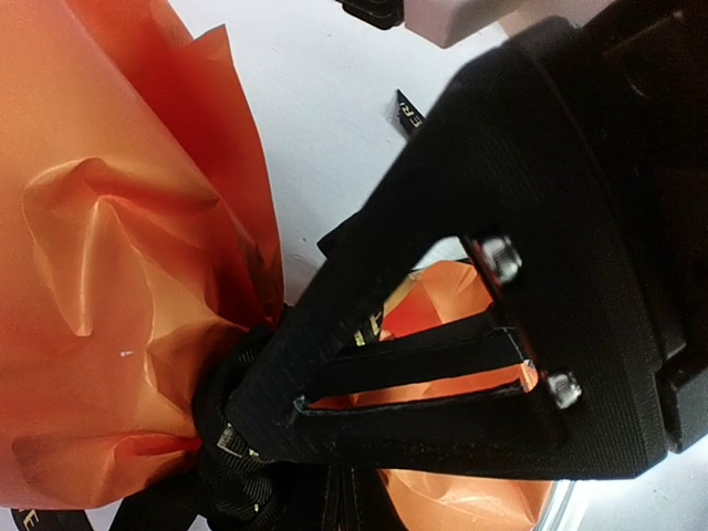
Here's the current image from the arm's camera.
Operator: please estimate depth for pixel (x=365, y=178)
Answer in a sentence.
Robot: The camera depth at pixel (x=365, y=178) is 205 mm.
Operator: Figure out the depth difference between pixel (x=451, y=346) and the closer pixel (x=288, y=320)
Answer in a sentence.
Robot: The distance from the camera to pixel (x=451, y=346) minus the distance to pixel (x=288, y=320) comes out to 22 mm.
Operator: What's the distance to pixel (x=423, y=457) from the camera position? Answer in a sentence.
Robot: The distance from the camera to pixel (x=423, y=457) is 61 mm.
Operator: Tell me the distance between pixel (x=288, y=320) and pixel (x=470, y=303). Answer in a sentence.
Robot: The real-world distance between pixel (x=288, y=320) and pixel (x=470, y=303) is approximately 99 mm.
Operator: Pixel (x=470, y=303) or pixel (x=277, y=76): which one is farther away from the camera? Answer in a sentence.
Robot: Between pixel (x=277, y=76) and pixel (x=470, y=303), the one that lies farther from the camera is pixel (x=277, y=76).
